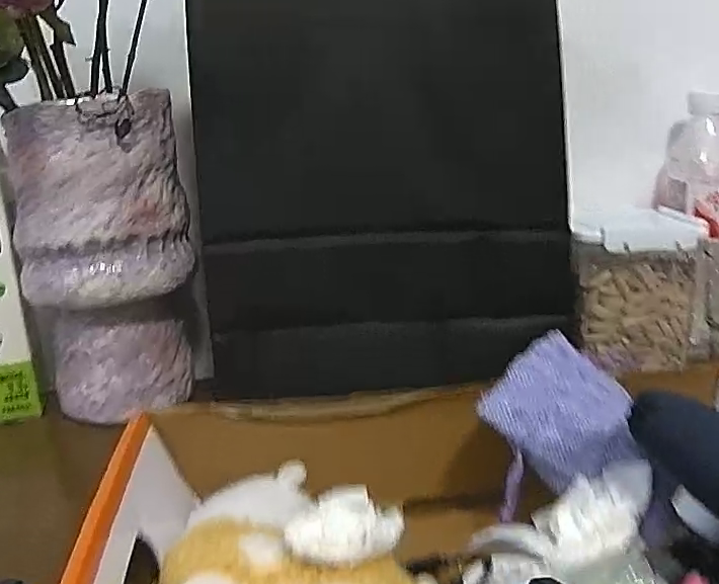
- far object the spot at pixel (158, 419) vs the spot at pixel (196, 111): spot at pixel (196, 111)
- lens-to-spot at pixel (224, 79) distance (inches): 19.4
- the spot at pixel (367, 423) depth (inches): 15.2
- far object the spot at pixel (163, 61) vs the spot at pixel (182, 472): spot at pixel (163, 61)
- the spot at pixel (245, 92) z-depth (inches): 19.5
